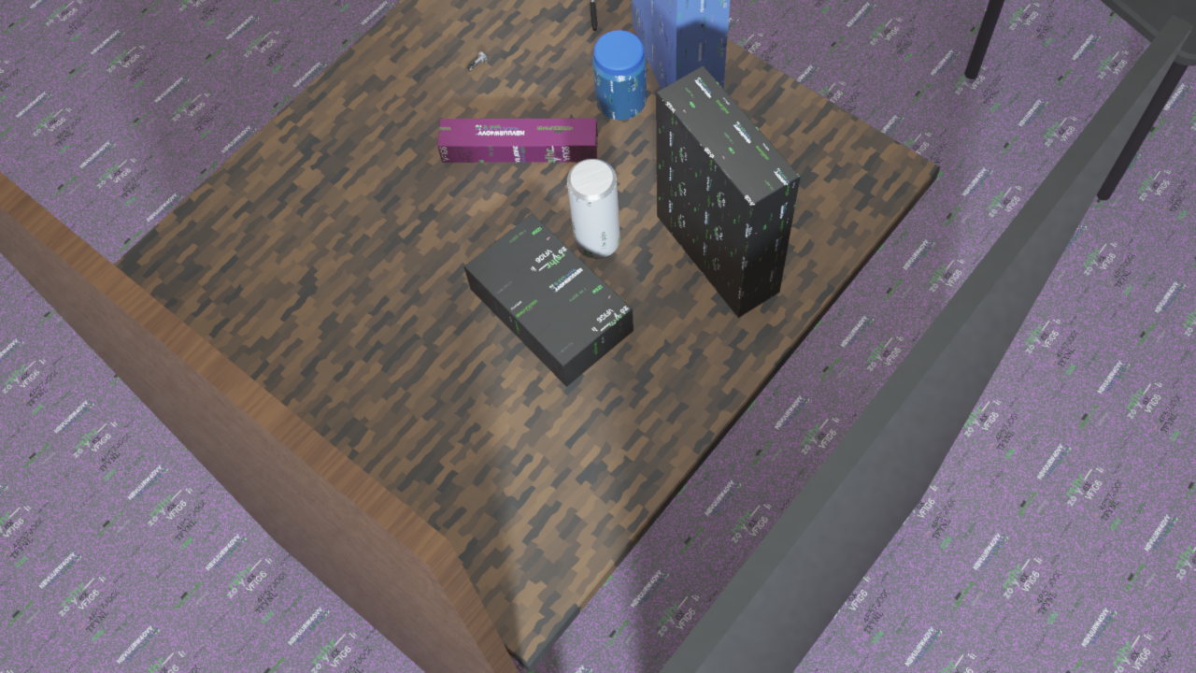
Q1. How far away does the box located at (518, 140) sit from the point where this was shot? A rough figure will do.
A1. around 1.5 m

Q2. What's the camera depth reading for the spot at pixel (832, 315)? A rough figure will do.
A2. around 2.5 m

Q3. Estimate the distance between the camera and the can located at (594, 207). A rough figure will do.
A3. around 1.4 m

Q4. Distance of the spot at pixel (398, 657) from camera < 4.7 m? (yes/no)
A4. yes

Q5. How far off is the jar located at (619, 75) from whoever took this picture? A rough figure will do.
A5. around 1.5 m

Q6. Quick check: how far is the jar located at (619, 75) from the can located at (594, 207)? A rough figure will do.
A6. around 0.2 m

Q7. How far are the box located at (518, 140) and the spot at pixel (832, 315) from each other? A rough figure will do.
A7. around 1.1 m

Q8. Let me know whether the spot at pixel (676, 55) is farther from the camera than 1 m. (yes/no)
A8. yes

